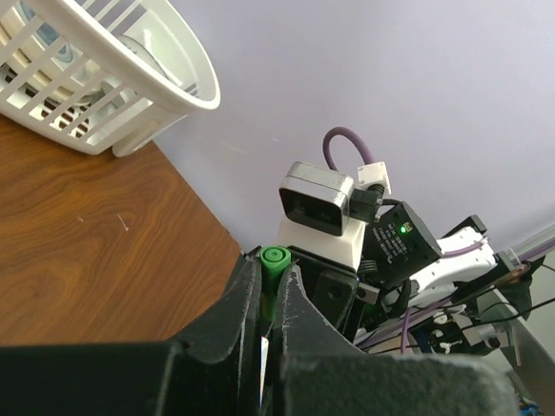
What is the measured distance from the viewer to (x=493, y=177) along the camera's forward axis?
0.67 meters

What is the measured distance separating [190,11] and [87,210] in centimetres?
41.5

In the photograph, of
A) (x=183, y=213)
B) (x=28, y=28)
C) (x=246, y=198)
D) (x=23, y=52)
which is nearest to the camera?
(x=28, y=28)

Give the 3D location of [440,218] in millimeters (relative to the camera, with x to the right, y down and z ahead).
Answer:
(318, 20, 712)

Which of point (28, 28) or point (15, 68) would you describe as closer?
point (28, 28)

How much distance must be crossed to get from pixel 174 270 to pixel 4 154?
22.9 centimetres

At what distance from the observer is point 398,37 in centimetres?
61.6

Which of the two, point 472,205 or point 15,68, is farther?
point 472,205

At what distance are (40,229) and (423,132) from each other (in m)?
0.60

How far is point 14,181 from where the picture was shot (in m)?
0.37

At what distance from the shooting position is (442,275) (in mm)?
432

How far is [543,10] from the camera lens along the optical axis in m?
0.57

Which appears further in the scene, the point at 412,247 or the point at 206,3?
the point at 206,3

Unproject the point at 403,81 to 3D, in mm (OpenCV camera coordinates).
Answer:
(220, -220, 639)

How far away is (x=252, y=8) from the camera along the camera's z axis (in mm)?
638

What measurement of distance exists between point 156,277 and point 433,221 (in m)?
0.52

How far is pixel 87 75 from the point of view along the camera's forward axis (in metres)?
0.39

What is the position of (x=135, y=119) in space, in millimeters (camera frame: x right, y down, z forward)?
(-168, -105, 449)

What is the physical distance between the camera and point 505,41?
594 mm

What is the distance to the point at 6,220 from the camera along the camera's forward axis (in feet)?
1.12

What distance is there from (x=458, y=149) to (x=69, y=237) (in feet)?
2.05

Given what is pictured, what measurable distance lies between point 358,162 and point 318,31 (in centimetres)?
24.1

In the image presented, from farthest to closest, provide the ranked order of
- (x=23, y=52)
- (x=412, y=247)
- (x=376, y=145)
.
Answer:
(x=376, y=145) > (x=23, y=52) > (x=412, y=247)
